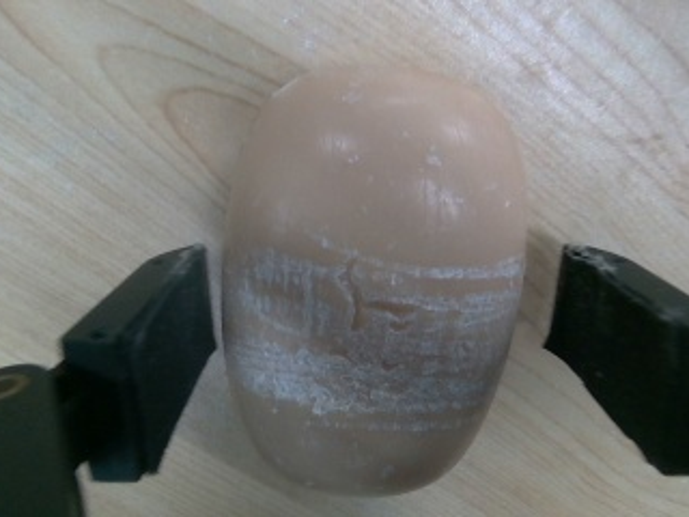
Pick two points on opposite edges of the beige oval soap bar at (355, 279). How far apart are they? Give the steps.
Actual size ~ 5.1 cm
Edge pixels: (222, 263), (517, 299)
Size in pixels = sqrt((517 - 222)**2 + (299 - 263)**2) = 297 px
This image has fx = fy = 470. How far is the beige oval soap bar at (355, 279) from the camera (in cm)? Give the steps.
Distance from the camera = focal length * actual size / size in pixels = 470 * 5.1 / 297 = 8.1 cm
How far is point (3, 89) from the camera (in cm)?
9.7
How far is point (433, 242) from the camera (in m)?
0.07
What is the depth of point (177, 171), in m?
0.10
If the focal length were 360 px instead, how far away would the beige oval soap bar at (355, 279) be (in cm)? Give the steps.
Distance from the camera = focal length * actual size / size in pixels = 360 * 5.1 / 297 = 6.2 cm
